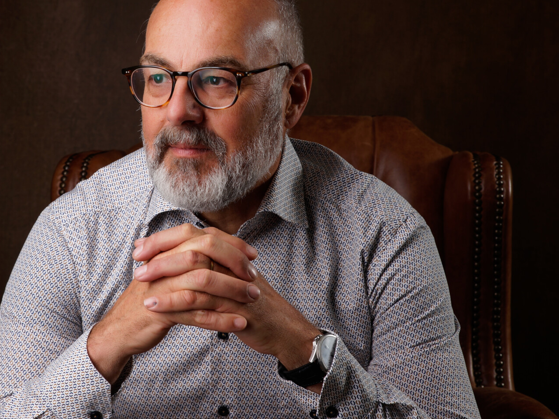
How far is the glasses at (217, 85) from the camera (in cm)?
148.6
